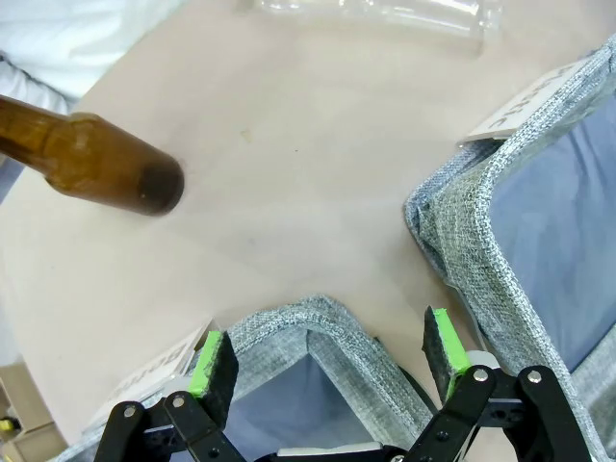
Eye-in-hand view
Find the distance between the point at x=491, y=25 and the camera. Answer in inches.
The point at x=491, y=25 sits 9.8 inches from the camera.

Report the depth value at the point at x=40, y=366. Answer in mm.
In this image, the depth of the point at x=40, y=366 is roughly 284 millimeters.

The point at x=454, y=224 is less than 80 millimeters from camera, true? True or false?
false

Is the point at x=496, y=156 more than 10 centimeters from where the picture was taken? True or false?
true

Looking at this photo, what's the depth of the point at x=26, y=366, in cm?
The distance from the camera to the point at x=26, y=366 is 28.8 centimeters.

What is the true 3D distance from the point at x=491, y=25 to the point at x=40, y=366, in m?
A straight line from the point at x=491, y=25 to the point at x=40, y=366 would be 0.575 meters long.

